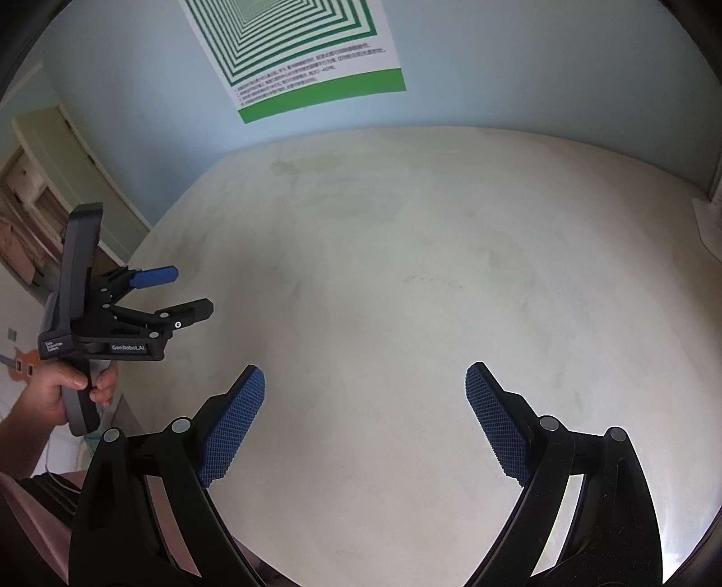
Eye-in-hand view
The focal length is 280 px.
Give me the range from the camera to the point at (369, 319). 26.2 cm
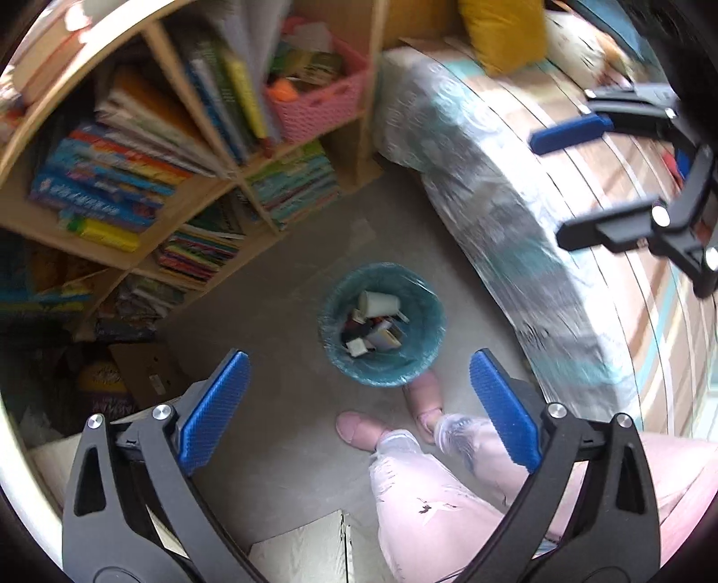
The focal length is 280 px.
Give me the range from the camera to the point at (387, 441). 61.6 cm
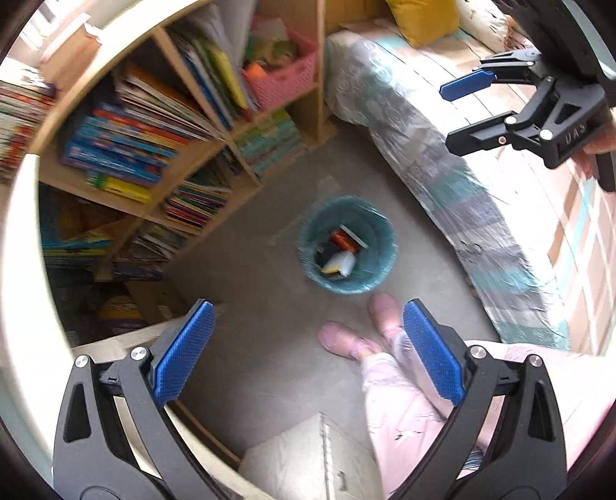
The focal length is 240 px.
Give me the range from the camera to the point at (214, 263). 83.9 cm
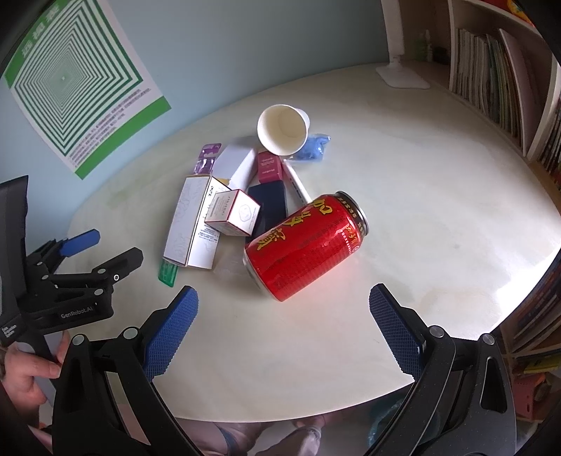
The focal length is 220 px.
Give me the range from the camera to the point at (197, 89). 47.8 cm
